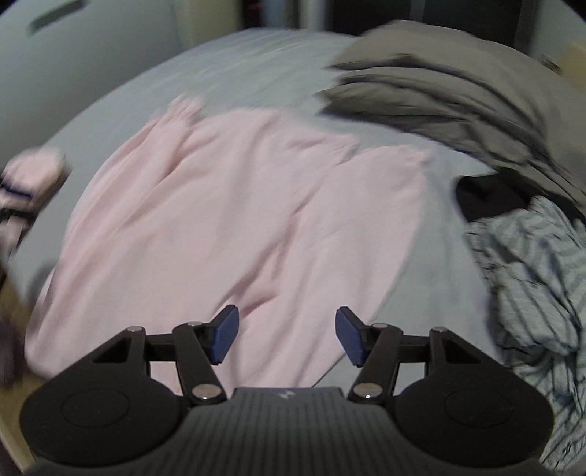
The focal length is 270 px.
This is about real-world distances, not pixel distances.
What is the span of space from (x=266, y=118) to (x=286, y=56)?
528 millimetres

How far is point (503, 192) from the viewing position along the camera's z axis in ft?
1.38

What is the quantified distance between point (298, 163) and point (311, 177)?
0.04 meters

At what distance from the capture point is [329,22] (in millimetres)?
1753

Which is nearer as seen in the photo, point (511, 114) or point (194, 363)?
point (194, 363)

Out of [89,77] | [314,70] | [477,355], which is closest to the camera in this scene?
[477,355]

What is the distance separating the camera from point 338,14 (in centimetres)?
165.8

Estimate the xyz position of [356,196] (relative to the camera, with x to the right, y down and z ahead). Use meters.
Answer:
(0.103, -0.078, 0.422)

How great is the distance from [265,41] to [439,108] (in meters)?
0.97

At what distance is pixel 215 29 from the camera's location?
1.79 metres

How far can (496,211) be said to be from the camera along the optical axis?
1.302 feet

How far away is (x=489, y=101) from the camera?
17.42 inches

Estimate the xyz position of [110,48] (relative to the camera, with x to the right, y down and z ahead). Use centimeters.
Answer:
(-116.6, -127.9, 114.1)

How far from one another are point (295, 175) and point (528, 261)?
0.38 meters

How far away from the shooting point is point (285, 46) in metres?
0.95

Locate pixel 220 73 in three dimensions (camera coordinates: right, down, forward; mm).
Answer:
(-234, -571, 764)

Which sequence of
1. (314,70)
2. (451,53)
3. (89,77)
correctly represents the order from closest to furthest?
(451,53)
(314,70)
(89,77)

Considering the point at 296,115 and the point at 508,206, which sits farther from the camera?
the point at 296,115

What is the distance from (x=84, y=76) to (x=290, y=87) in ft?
4.89

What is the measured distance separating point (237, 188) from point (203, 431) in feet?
1.31

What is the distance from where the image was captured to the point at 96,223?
381mm

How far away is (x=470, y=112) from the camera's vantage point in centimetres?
47.2
